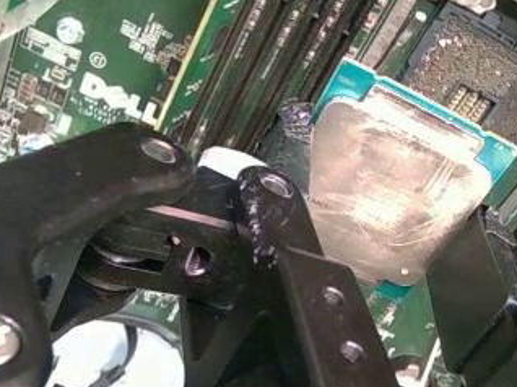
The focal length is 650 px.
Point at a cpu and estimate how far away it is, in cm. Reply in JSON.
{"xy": [391, 184], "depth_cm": 14.3}
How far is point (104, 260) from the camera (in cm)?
10.2
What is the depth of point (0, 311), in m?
0.06
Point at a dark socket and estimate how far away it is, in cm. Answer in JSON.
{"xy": [508, 47], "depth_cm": 19.6}
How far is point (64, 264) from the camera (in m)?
0.09
